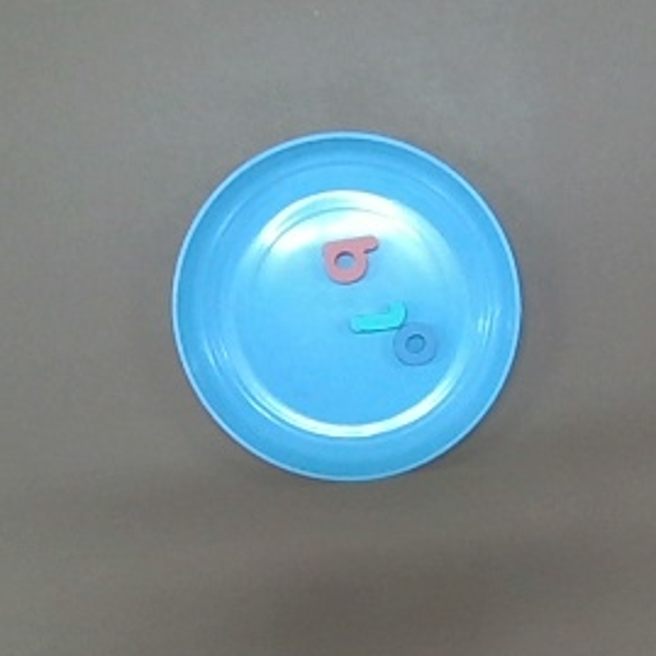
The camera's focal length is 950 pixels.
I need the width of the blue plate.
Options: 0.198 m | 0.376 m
0.198 m
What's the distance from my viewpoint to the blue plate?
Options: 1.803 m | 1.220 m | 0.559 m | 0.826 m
0.559 m
